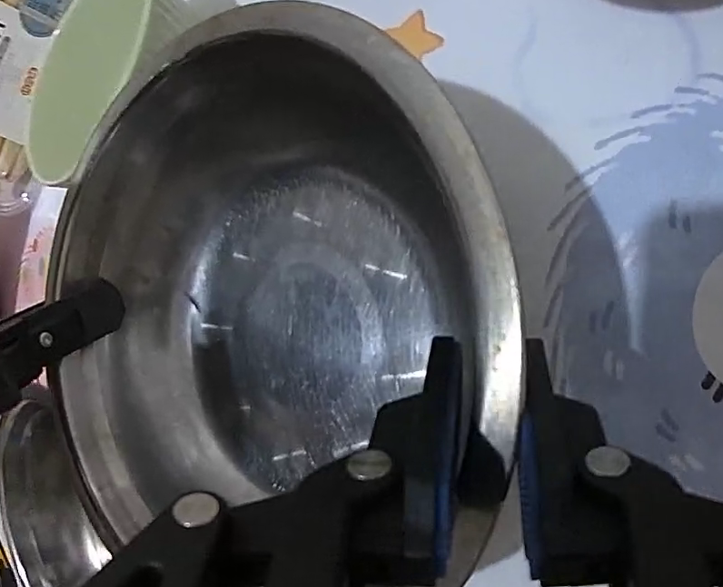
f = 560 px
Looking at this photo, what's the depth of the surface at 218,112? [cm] 17.3 cm
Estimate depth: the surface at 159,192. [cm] 19.6 cm
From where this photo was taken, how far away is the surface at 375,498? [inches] 3.2 in
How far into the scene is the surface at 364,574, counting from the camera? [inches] 2.9 in
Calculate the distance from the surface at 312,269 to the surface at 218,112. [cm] 6.0 cm
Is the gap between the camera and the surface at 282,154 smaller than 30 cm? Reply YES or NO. YES
